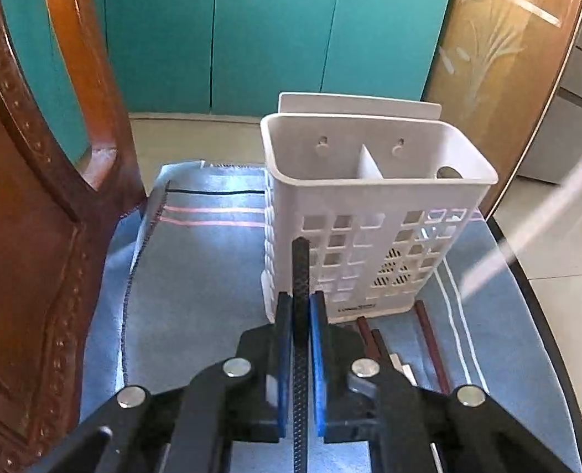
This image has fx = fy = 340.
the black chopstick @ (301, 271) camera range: 0.120 meters.
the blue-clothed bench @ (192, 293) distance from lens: 0.255 meters.
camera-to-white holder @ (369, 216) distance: 0.173 meters.
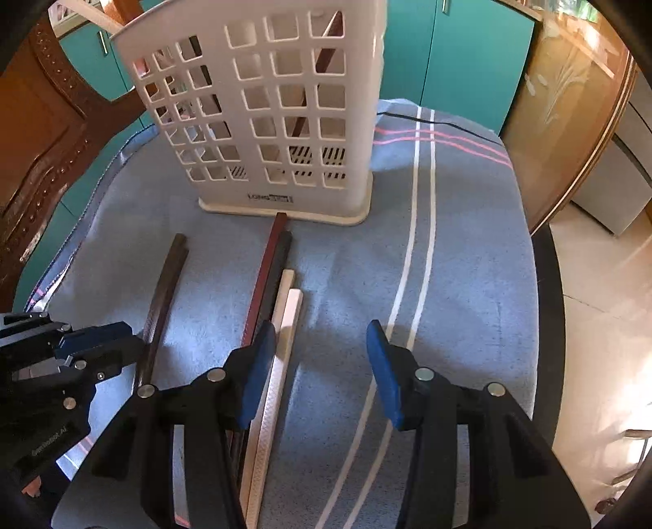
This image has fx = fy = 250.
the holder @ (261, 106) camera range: 0.102 meters.
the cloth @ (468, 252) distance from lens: 0.142 meters.
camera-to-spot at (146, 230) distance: 0.173 meters.
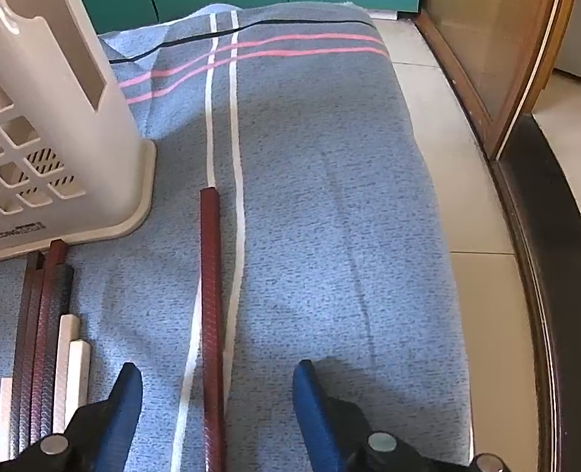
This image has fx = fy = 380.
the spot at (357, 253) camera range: 0.139 meters.
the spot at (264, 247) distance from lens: 0.147 meters.
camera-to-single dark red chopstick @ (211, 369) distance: 0.124 meters.
